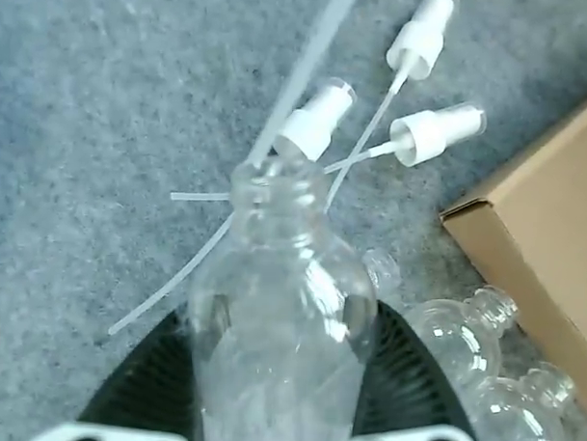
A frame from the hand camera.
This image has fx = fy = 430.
the point at (61, 52) camera distance: 0.202 m
viewer distance to the point at (230, 42): 0.212 m
distance camera to the point at (573, 333): 0.173 m
camera depth of the point at (87, 194): 0.193 m
